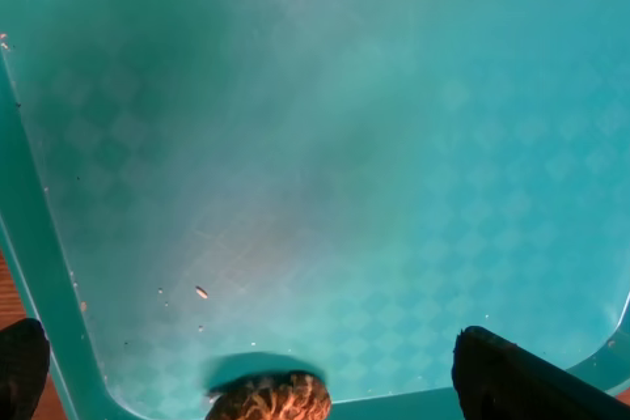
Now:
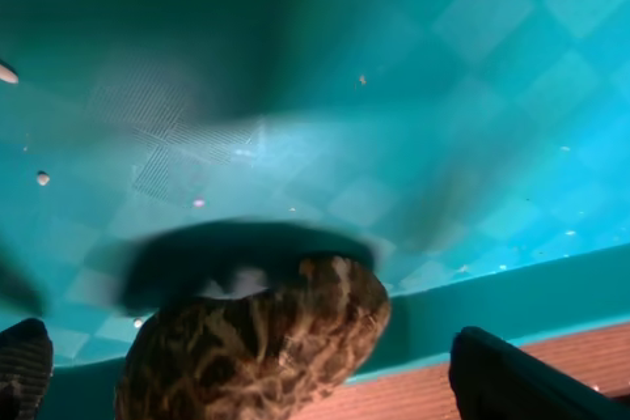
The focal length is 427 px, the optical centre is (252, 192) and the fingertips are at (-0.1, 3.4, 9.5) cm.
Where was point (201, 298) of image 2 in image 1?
[245, 387]
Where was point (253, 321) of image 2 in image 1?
[270, 397]
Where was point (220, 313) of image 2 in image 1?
[257, 392]
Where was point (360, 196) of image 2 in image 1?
[318, 348]
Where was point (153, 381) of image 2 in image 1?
[227, 419]
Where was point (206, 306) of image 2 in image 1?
[249, 390]
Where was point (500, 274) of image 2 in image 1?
[386, 397]
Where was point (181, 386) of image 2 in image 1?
out of view
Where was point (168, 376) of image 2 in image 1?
[233, 417]
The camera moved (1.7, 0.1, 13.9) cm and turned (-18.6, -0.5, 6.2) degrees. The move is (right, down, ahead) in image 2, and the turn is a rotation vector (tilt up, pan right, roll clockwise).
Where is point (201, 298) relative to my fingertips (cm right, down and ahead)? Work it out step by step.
Same point in image 1: (245, 387)
Lens distortion: small
Without the rotation = (245, 387) rotated by (18.6, 0.5, -6.2) degrees = (261, 236)
Parallax in y = 236 - 298 = -62 px
Pixels from centre = 236 - 192 = 44 px
Depth = (focal length · move down - pixels from centre · move ahead) / parallax = (427 · 0.1 - 44 · 13.9) / (-62) = (42.7 - 611.6) / (-62) = -568.9 / (-62) = 9.2 cm
Right of the camera = (x - centre x) · depth / focal length = (201 - 252) · 9.2 / 427 = -1.1 cm
Down from the camera = (y - centre y) · depth / focal length = (298 - 192) · 9.2 / 427 = 2.3 cm
From the fingertips = (right, down, depth) - fingertips = (-1.1, 2.3, 9.2) - (-0.1, 3.4, 9.5) = (-1.0, -1.1, -0.3) cm
Is that point where the fingertips would close? maybe
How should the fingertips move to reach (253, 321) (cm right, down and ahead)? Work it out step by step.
Same point in image 1: (270, 397)
Lens distortion: small
Without the rotation = (270, 397) rotated by (18.6, 0.5, -6.2) degrees = (285, 242)
Parallax in y = 242 - 321 = -79 px
Pixels from centre = 242 - 192 = 50 px
Depth = (focal length · move down - pixels from centre · move ahead) / parallax = (427 · 0.1 - 50 · 13.9) / (-79) = (42.7 - 695) / (-79) = -652.3 / (-79) = 8.3 cm
Right of the camera = (x - centre x) · depth / focal length = (253 - 252) · 8.3 / 427 = 0.0 cm
Down from the camera = (y - centre y) · depth / focal length = (321 - 192) · 8.3 / 427 = 2.5 cm
From the fingertips = (right, down, depth) - fingertips = (0.0, 2.5, 8.3) - (-0.1, 3.4, 9.5) = (0.1, -0.9, -1.2) cm
Is that point where the fingertips would close? maybe
